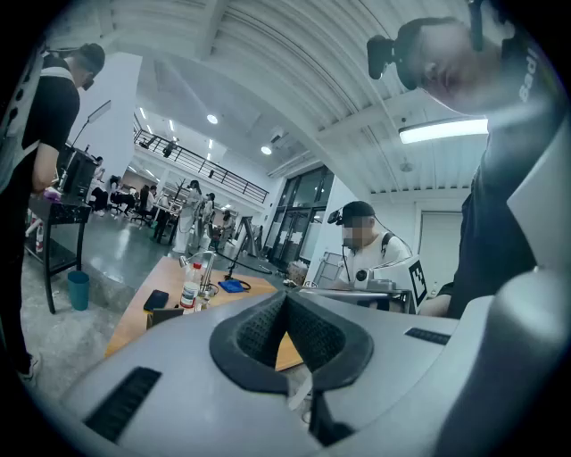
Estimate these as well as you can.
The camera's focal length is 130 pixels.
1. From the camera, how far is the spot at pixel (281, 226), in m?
The camera is separated from the spot at pixel (281, 226) by 5.241 m.
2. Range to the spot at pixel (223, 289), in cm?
The spot at pixel (223, 289) lies at roughly 82.1 cm from the camera.
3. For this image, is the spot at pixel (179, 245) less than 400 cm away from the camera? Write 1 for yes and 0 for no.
1
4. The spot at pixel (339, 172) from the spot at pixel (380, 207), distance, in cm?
In the real scene, the spot at pixel (339, 172) and the spot at pixel (380, 207) are separated by 127.2 cm, point to point.
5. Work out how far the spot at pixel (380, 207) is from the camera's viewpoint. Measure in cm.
The spot at pixel (380, 207) sits 252.7 cm from the camera.
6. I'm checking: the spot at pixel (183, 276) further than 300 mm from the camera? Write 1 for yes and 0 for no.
1
